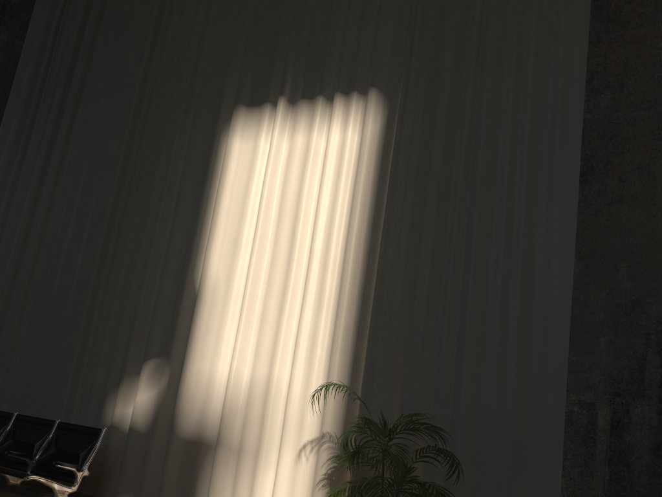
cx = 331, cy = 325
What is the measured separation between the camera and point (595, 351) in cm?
439

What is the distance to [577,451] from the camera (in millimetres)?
4284

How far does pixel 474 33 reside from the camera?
17.4 feet

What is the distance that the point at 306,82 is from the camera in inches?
235

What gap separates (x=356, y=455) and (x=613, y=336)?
2174 mm

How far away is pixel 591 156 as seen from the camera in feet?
15.6

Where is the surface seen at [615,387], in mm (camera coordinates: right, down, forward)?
(2139, 470, 4277)

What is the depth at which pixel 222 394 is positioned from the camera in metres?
5.56

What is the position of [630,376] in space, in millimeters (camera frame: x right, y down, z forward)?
(2242, 380, 4250)

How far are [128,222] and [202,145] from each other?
1237 millimetres

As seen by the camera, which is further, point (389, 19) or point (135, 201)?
point (135, 201)

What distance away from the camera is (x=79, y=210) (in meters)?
6.99

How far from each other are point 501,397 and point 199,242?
11.5 feet

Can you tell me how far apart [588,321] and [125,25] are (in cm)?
683

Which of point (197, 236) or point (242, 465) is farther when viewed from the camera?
point (197, 236)

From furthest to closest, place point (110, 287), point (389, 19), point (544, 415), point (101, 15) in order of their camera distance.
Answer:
point (101, 15)
point (110, 287)
point (389, 19)
point (544, 415)

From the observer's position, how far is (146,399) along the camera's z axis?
5.88 meters

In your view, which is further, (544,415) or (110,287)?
(110,287)

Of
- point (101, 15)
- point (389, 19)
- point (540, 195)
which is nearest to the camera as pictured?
point (540, 195)

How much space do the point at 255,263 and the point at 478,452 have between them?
2.77 m

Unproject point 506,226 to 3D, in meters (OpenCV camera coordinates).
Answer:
(1.47, -0.82, 4.74)

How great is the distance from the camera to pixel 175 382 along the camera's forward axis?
5.84 meters

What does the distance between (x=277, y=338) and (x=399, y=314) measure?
121 cm
